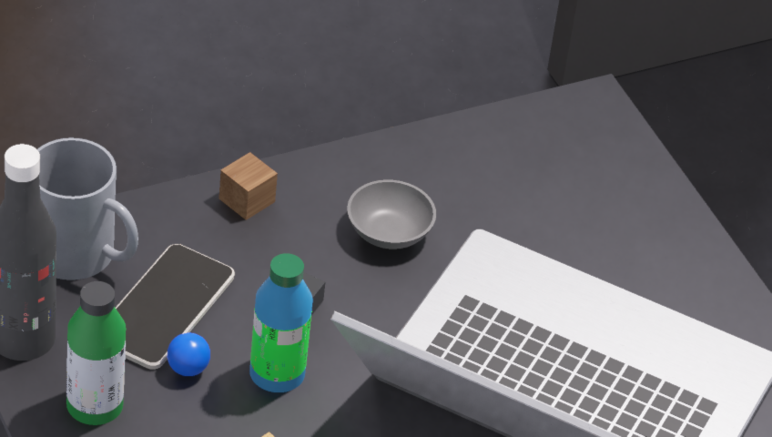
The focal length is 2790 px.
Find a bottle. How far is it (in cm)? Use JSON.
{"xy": [25, 260], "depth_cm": 247.2}
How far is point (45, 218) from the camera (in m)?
2.470
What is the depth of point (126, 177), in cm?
375.0
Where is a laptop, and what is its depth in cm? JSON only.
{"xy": [562, 353], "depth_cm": 261.4}
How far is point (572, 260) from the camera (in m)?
2.720
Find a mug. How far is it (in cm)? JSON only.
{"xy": [83, 207], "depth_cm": 257.7}
